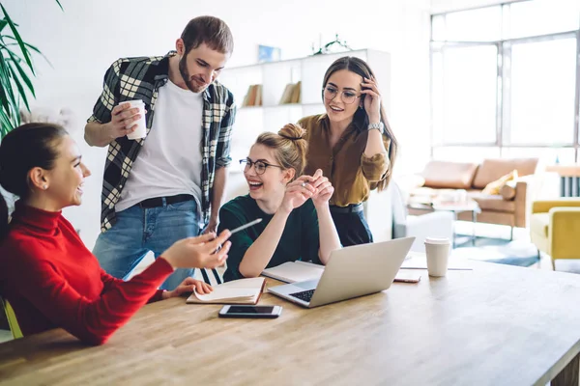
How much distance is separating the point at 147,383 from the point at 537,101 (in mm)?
7718

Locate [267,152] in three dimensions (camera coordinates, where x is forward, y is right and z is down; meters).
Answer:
(1.93, -0.08, -0.14)

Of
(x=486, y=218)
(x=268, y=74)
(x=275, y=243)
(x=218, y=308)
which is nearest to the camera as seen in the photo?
(x=218, y=308)

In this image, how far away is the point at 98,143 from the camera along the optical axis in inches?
78.0

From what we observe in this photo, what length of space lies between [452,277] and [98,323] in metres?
1.07

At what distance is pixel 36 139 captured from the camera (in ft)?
3.98

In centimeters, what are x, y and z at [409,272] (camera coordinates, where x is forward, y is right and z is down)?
(174, 39, 26)

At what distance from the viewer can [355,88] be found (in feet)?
7.02

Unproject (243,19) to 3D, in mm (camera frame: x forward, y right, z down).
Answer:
(5227, -456, -1689)

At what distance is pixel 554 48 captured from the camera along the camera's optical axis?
7.33 metres

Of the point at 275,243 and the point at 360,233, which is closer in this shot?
the point at 275,243

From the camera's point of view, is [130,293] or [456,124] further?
[456,124]

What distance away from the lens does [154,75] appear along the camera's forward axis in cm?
206

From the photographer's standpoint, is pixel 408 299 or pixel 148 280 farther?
pixel 408 299

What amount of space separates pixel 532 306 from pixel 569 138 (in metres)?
6.80

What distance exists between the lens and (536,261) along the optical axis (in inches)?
194

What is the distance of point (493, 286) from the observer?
1.58 m

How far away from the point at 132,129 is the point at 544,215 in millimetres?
3953

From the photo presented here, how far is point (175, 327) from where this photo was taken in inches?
49.1

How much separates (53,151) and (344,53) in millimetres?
3235

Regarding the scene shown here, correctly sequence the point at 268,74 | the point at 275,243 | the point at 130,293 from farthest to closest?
1. the point at 268,74
2. the point at 275,243
3. the point at 130,293

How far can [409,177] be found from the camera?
725 centimetres

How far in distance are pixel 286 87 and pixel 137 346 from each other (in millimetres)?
3983
